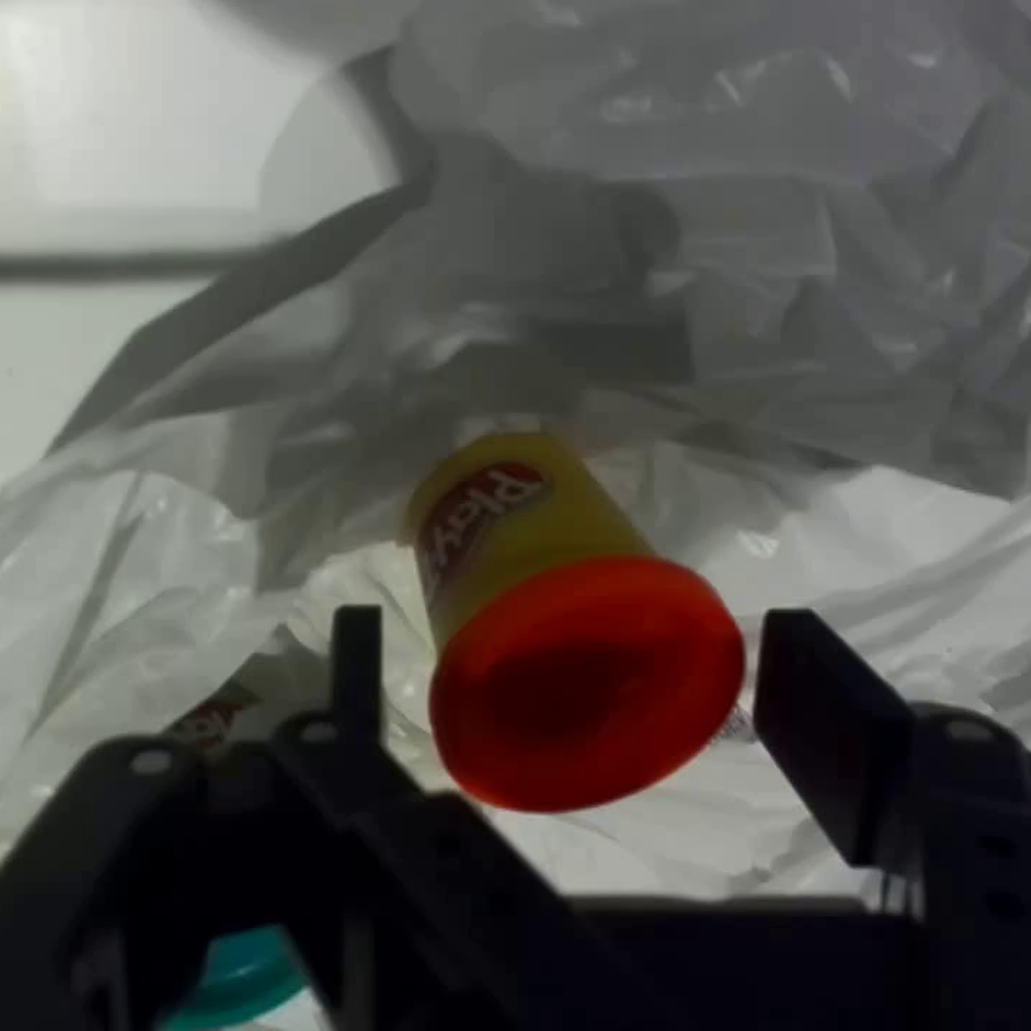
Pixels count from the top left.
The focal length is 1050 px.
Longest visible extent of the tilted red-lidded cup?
6.6 cm.
